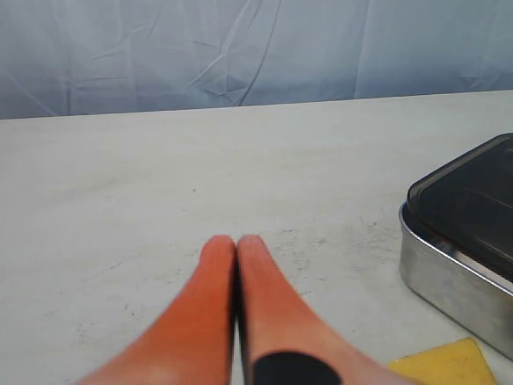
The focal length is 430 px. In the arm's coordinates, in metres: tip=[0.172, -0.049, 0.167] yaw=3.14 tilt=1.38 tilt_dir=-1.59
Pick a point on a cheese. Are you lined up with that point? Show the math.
Cheese: at (443, 363)
Where the gripper would land if lowered vertically: below the image
Offset right in the image: about 0.142 m
Offset up in the image: about 0.080 m
Image right, in the arm's axes = (cos(yaw), sin(yaw)) = (cos(3.14), sin(3.14)) = (-1.000, 0.002)
Image up, in the arm's axes = (-sin(yaw), cos(yaw)) = (-0.002, -1.000)
Move = offset right * image right + offset up * image up = 0.142 * (-1.000, 0.002) + 0.080 * (-0.002, -1.000) = (-0.142, -0.080) m
Target = tip + move = (0.172, -0.049) + (-0.142, -0.080) = (0.030, -0.129) m
Distance to move = sqrt((-0.142)^2 + (-0.080)^2) = 0.163 m
Lined up (within 0.02 m)? 0.163 >= 0.02, so no
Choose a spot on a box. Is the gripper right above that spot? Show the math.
Box: at (451, 284)
Where the gripper would land if lowered vertically: below the image
Offset right in the image: about 0.166 m
Offset up in the image: about 0.133 m
Image right, in the arm's axes = (cos(yaw), sin(yaw)) = (cos(3.14), sin(3.14)) = (-1.000, 0.002)
Image up, in the arm's axes = (-sin(yaw), cos(yaw)) = (-0.002, -1.000)
Move = offset right * image right + offset up * image up = 0.166 * (-1.000, 0.002) + 0.133 * (-0.002, -1.000) = (-0.166, -0.133) m
Target = tip + move = (0.172, -0.049) + (-0.166, -0.133) = (0.006, -0.182) m
Distance to move = sqrt((-0.166)^2 + (-0.133)^2) = 0.213 m
Lined up (within 0.02 m)? 0.213 >= 0.02, so no
